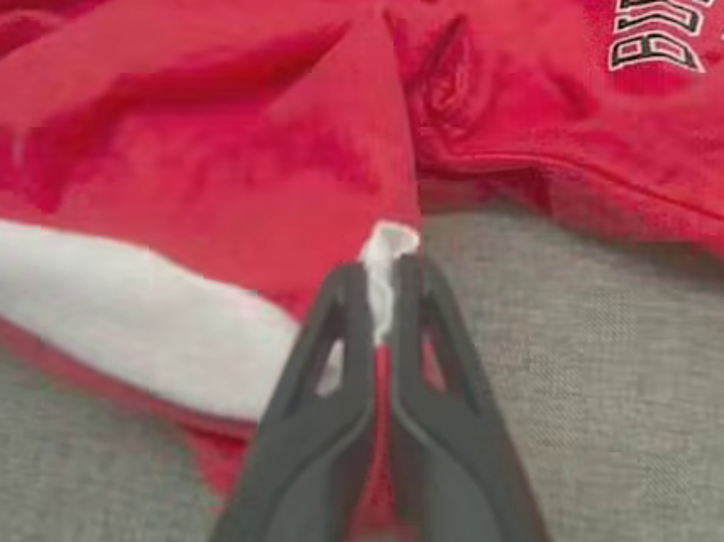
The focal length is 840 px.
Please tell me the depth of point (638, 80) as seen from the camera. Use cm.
18.4 cm
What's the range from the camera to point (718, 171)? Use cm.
15.8 cm
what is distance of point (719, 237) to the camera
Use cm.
15.3 cm
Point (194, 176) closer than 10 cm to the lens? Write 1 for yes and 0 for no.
0
